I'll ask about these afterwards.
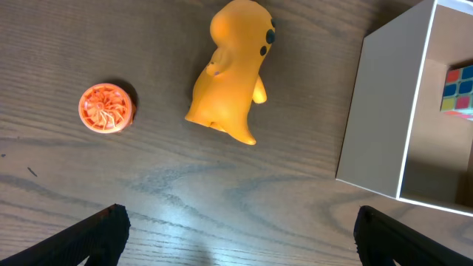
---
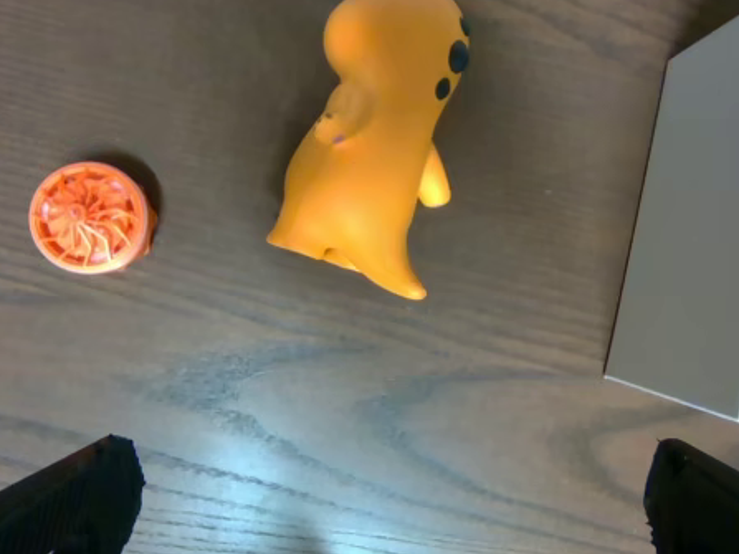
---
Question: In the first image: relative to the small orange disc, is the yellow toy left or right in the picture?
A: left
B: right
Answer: B

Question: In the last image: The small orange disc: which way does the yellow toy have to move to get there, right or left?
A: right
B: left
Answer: B

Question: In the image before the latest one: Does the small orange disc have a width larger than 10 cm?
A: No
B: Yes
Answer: A

